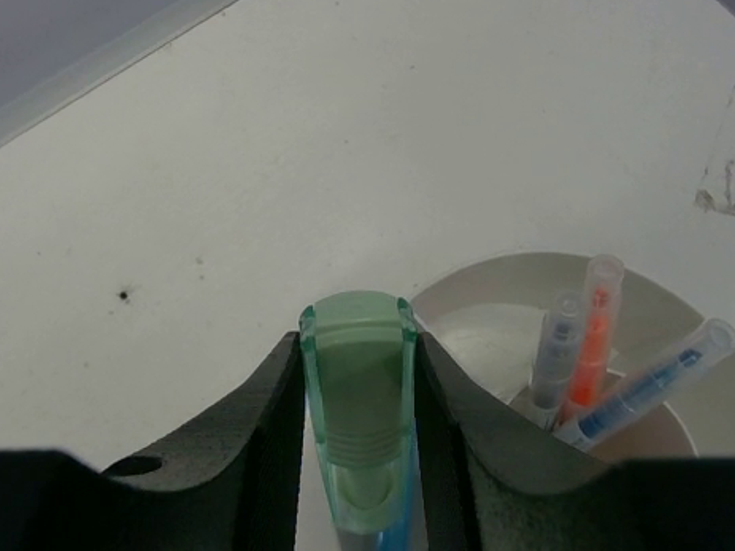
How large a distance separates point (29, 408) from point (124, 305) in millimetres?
62

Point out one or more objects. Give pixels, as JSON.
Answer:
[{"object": "grey-clear pen", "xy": [559, 345]}, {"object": "orange pen", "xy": [592, 331]}, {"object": "blue pen", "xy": [650, 381]}]

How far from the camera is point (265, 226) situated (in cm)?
31.4

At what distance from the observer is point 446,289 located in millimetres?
214

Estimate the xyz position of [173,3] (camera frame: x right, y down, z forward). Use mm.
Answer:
(-113, -158, 358)

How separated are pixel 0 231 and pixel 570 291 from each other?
0.27 metres

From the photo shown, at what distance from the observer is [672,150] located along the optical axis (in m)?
0.34

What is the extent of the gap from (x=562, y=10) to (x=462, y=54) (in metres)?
0.07

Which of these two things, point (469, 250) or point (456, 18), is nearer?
point (469, 250)

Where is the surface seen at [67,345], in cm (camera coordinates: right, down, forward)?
(-14.2, 3.3, 29.4)

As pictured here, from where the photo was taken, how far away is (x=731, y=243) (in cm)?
32.0

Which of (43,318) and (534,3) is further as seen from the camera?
(534,3)

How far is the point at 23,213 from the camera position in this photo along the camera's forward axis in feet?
1.02

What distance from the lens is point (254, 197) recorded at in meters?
0.32

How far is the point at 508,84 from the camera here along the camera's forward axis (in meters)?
0.34

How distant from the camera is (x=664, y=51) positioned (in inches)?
13.90

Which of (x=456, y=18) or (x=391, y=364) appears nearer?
(x=391, y=364)
